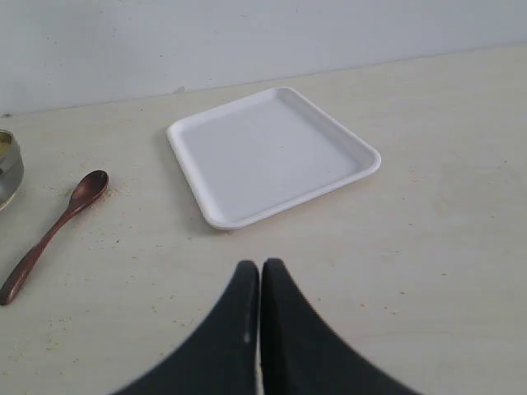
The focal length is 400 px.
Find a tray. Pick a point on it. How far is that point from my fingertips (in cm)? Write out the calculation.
Where the fingertips would meet: pixel (259, 287), depth ≈ 12.0 cm
Tray: pixel (272, 153), depth ≈ 48.7 cm
Forward = object depth − fingertip depth = 48.7 − 12.0 = 36.7 cm
Right of the fingertips ≈ 1.3 cm
Down from the fingertips ≈ -6.4 cm
Straight-line distance = √(forward² + right² + down²) = √(36.7² + 1.3² + (-6.4)²) = 37.3 cm
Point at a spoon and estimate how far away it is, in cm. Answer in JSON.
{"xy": [51, 234], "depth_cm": 41.9}
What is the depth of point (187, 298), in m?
0.336
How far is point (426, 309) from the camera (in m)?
0.291
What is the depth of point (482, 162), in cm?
40.9
